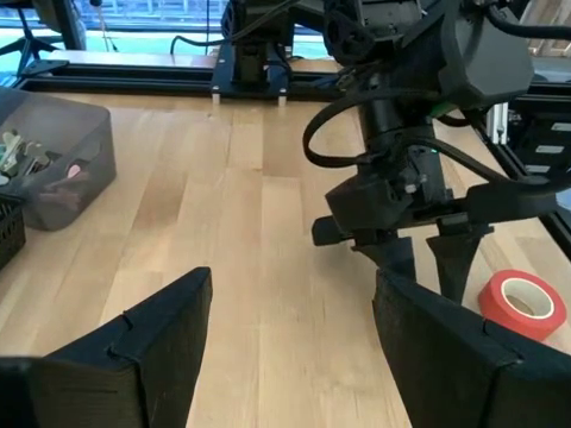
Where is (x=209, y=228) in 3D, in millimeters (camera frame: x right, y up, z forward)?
(-83, -16, 417)

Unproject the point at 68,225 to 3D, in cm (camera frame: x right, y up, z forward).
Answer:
(-23.6, -1.2, 40.0)

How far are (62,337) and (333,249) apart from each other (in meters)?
0.268

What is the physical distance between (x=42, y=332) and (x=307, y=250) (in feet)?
0.844

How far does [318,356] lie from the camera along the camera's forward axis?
12.69 inches

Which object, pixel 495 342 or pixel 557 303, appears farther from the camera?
pixel 557 303

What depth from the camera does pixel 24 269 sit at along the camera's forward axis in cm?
35.4

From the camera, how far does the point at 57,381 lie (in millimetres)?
37

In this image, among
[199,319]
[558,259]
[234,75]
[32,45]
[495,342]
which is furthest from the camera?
[32,45]

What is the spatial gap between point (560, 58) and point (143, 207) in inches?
142.08

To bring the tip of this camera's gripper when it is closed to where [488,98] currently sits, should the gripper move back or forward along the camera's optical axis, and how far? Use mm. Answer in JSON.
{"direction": "forward", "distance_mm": 139}

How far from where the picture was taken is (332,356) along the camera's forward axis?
324 millimetres

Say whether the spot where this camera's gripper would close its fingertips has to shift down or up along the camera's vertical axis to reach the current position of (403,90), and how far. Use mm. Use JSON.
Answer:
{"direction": "up", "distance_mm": 111}

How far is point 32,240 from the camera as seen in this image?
0.380 metres

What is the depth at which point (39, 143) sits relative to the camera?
0.465 metres

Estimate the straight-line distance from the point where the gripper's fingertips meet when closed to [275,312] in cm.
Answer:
24.9

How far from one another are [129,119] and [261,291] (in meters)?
0.365

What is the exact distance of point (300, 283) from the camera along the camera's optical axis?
375 mm

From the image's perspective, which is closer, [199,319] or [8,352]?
[199,319]

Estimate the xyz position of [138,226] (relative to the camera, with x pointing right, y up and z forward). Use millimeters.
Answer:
(-161, -14, 409)

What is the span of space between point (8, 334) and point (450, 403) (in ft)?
1.175

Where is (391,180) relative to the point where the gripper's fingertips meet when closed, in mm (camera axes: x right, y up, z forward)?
(71, 43, 162)

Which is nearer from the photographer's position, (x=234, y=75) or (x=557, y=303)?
(x=557, y=303)

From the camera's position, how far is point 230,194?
1.509 feet

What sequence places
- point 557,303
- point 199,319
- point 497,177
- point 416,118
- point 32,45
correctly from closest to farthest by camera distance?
1. point 199,319
2. point 497,177
3. point 416,118
4. point 557,303
5. point 32,45

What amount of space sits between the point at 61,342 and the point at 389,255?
287mm

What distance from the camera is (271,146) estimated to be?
1.779 feet
